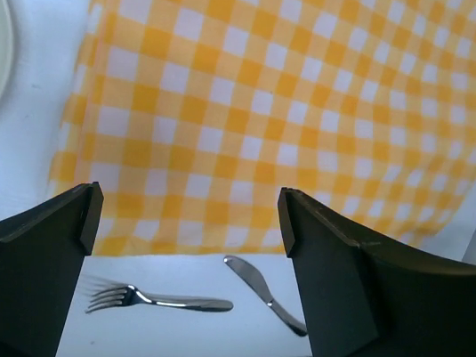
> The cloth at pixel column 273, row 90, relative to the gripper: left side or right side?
right
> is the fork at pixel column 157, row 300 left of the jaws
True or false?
True
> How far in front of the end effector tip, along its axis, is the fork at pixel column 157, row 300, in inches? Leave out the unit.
1.7
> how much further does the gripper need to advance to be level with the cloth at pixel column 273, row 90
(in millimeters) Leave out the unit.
214
